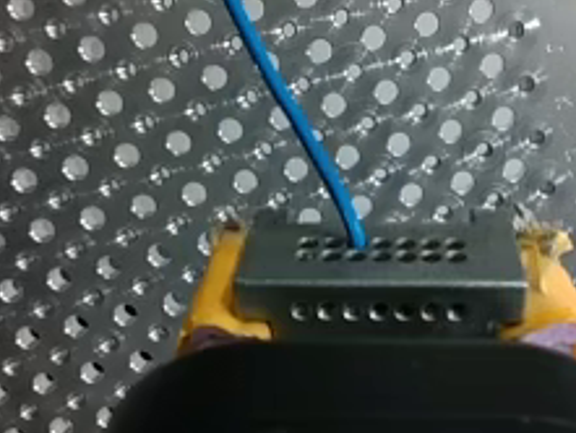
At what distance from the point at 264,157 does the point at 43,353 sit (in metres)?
0.119

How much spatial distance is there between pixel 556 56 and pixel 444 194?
0.071 meters

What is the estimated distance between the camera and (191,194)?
0.312 m

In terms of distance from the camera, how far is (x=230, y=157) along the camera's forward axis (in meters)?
0.308

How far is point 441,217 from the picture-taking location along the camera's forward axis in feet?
1.065

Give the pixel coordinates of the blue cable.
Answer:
[282,97]

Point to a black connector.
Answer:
[374,280]

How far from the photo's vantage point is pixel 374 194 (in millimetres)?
326

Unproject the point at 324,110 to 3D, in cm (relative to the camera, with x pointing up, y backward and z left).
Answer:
(4.3, -32.1, -1.5)

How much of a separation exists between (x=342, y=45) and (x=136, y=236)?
11.1 centimetres

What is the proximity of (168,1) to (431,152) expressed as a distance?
117mm

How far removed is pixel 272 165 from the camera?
30.6cm

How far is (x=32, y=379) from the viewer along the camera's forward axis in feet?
1.084

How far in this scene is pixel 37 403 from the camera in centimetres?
33.2

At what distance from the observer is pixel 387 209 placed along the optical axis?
0.327 m

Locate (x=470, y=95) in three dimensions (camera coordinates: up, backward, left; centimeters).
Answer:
(4.9, -31.2, -7.4)
